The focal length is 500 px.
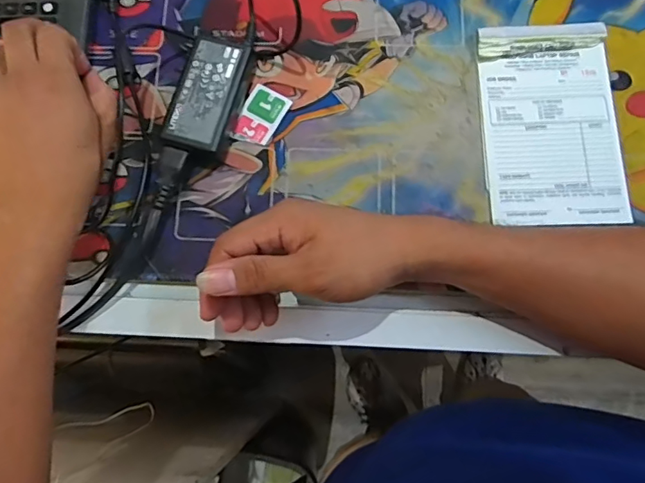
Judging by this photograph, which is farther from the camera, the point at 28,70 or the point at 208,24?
the point at 208,24

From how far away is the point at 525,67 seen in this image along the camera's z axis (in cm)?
40.3

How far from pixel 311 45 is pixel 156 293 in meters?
0.238

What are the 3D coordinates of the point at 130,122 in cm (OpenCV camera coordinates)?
(-15.7, -9.7, 40.9)

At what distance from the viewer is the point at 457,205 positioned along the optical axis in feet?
1.273

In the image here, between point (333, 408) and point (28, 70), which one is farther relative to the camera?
point (333, 408)

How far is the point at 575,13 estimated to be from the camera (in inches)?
16.17

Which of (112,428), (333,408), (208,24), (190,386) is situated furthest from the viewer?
(333,408)

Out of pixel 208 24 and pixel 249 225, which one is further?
pixel 208 24

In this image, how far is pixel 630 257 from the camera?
30.9 cm

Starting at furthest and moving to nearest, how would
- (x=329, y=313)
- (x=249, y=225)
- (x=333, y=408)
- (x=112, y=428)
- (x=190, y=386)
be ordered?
(x=333, y=408), (x=190, y=386), (x=112, y=428), (x=329, y=313), (x=249, y=225)

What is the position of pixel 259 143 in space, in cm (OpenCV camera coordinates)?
(-5.0, -7.9, 40.1)

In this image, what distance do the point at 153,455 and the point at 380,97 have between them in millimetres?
670

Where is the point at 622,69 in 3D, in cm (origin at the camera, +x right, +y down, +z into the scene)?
(24.7, -14.2, 40.0)

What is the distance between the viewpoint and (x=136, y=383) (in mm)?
1074

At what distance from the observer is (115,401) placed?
107.0cm

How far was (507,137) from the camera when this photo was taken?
0.394 m

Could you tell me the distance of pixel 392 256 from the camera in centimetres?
31.4

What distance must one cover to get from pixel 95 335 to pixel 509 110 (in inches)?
14.49

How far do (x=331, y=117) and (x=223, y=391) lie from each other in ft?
2.733

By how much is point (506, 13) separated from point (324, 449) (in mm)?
1240

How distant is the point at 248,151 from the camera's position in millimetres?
401

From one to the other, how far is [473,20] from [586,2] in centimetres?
9.9
